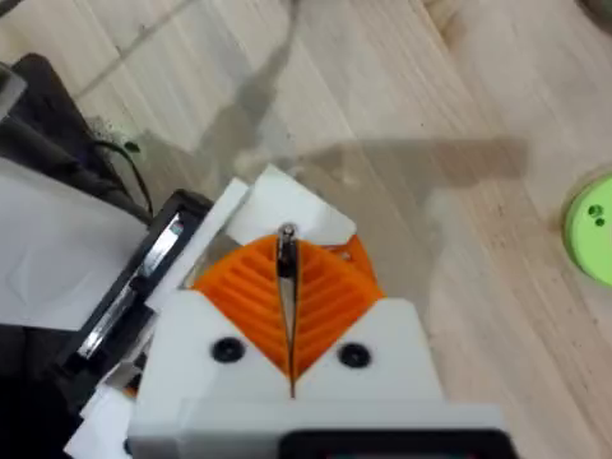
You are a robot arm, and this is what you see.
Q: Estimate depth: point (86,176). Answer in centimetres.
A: 22.5 cm, roughly.
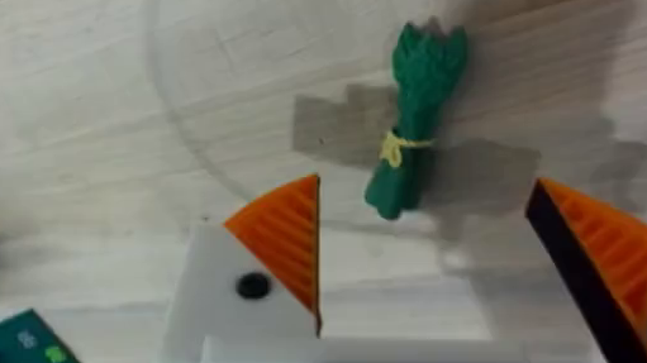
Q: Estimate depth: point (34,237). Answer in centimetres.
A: 36.4 cm, roughly.
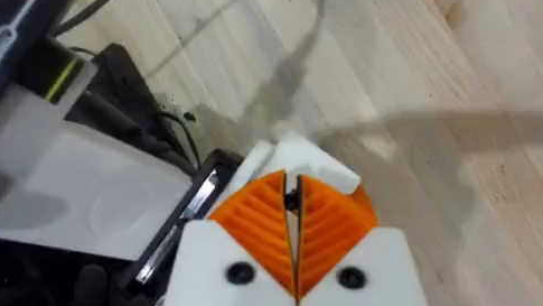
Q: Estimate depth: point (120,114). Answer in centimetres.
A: 27.1 cm, roughly.
